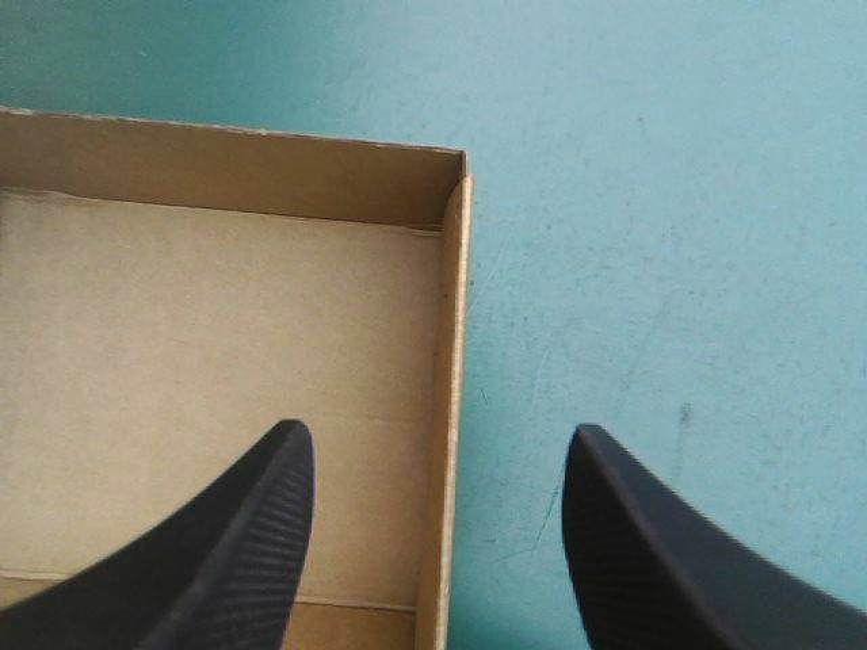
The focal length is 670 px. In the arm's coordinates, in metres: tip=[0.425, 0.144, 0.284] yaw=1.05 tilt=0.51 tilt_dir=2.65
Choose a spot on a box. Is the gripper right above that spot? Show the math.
Box: at (209, 283)
Spot straight below the gripper: (437, 424)
Gap right in the image ≈ -0.104 m
Gap up in the image ≈ 0.061 m
Image right, in the arm's axes = (cos(yaw), sin(yaw)) = (cos(1.05), sin(1.05)) = (0.498, 0.867)
Image up, in the arm's axes = (-sin(yaw), cos(yaw)) = (-0.867, 0.498)
Move = gap right · image right + gap up · image up = -0.104 · (0.498, 0.867) + 0.061 · (-0.867, 0.498) = (-0.105, -0.060) m
Goal = tip + move = (0.425, 0.144) + (-0.105, -0.060) = (0.320, 0.084) m
Length of the move = √((-0.105)² + (-0.060)²) = 0.121 m
Lined up (within 0.02 m)? 0.121 ≥ 0.02, so no
